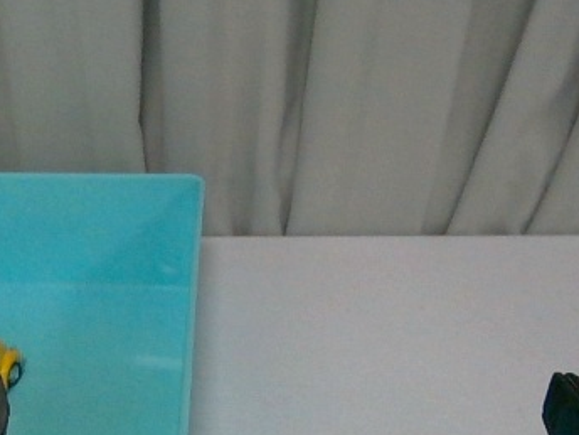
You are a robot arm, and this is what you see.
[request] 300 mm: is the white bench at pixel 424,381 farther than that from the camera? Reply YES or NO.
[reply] YES
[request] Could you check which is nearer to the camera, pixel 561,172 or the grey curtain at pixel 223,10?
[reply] The grey curtain at pixel 223,10 is closer.
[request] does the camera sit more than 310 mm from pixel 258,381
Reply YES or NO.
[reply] YES
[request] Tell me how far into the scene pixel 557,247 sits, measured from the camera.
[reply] Somewhere near 671 mm.
